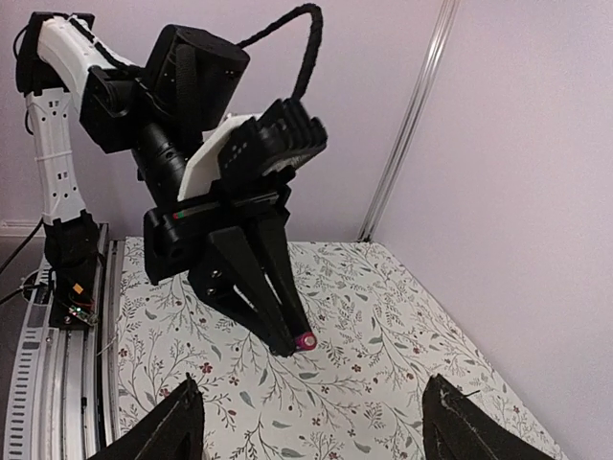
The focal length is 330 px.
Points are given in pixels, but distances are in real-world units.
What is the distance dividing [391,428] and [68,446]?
44.7 centimetres

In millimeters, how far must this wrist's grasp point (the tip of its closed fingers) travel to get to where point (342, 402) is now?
420

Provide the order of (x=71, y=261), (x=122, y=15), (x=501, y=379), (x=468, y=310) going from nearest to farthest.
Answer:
(x=71, y=261)
(x=122, y=15)
(x=501, y=379)
(x=468, y=310)

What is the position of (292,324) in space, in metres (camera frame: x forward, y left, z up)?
(0.185, 0.009, -0.056)

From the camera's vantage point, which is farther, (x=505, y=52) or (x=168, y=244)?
(x=505, y=52)

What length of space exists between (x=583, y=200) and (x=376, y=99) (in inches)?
21.50

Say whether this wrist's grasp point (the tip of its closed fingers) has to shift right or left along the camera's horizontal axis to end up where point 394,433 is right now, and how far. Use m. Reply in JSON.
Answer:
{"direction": "right", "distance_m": 0.129}

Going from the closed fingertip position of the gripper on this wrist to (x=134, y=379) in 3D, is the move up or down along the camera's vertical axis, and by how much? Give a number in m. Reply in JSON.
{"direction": "down", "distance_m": 0.159}

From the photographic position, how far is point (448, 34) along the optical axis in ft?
2.36

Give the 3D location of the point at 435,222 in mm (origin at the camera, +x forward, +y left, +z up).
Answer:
(792, -325, 12)

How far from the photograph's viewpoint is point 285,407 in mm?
418

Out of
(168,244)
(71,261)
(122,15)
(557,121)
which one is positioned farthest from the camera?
(557,121)

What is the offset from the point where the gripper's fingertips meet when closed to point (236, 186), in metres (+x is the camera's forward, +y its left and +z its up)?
(0.053, 0.034, 0.071)

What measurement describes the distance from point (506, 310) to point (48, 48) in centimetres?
89.8

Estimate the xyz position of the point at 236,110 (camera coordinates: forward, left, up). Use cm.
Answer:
(66.0, 15.4, 25.0)

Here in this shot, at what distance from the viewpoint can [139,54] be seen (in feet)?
1.68

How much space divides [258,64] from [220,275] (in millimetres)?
574

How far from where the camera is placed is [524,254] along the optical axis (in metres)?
0.57

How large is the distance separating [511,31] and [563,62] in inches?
6.18

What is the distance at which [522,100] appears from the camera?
0.56m

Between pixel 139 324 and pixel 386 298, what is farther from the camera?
pixel 386 298

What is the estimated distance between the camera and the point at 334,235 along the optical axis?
3.209 feet

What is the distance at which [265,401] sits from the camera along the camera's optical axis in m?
0.42

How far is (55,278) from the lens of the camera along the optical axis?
1.456 ft

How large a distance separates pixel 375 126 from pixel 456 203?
291mm

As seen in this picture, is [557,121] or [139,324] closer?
[139,324]

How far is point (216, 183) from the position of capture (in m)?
0.18
